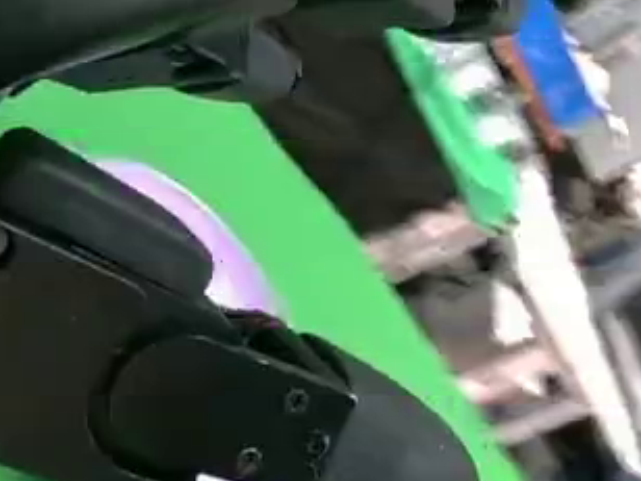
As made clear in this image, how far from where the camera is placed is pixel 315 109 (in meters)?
1.13

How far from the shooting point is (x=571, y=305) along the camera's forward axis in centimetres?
169.3

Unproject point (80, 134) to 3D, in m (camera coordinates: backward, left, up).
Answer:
(-0.414, 0.119, 0.054)

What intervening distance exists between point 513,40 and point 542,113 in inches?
4.87

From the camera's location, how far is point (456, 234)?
1233 millimetres

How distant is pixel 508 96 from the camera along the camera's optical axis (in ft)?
4.04

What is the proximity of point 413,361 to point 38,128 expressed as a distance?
428 mm

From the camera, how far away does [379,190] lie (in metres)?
1.20

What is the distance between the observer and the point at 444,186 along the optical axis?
118.9 cm

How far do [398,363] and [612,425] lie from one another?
991 mm

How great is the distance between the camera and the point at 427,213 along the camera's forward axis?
1.22 m

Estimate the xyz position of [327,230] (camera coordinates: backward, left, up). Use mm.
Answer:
(-676, -7, 9)

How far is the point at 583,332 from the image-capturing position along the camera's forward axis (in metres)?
1.69

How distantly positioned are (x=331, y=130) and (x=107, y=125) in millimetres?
723

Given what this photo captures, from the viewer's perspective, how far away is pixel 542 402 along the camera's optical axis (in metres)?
2.72

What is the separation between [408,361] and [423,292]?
7.093 ft

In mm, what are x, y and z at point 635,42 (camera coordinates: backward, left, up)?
(-1636, -649, 409)
